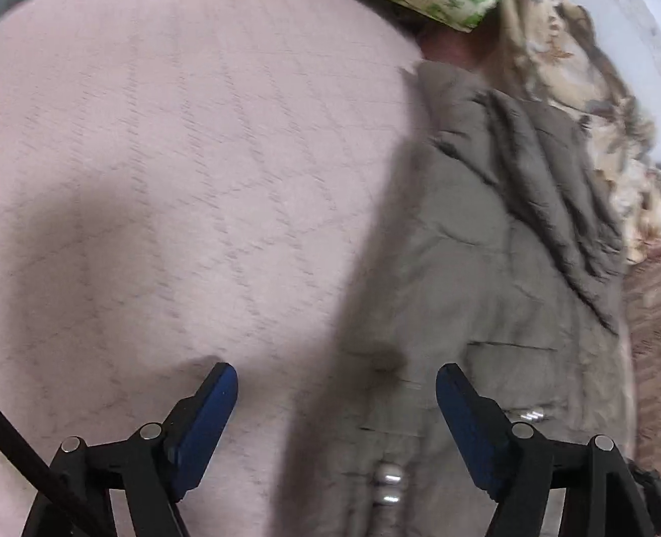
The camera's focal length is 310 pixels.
pixel (391, 488) z distance from camera: 102 mm
pixel (405, 437) z distance from camera: 116 mm
pixel (243, 325) z distance from camera: 131 mm
pixel (293, 476) z distance from camera: 112 mm
pixel (201, 413) z distance from camera: 78 mm
pixel (264, 482) z distance from camera: 106 mm
viewer distance to pixel (309, 198): 178 mm
pixel (243, 325)–pixel (264, 482) distance: 71 mm
